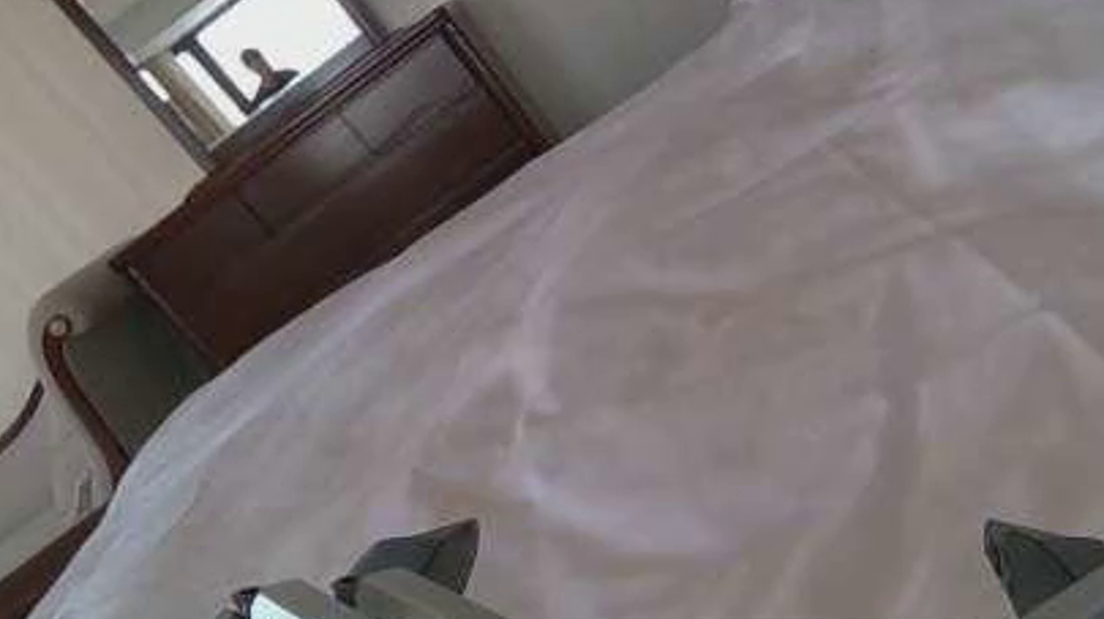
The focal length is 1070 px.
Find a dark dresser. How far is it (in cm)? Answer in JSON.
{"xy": [418, 126], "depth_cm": 291.0}
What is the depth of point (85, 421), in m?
2.753
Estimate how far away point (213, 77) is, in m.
3.220
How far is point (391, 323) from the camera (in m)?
1.070
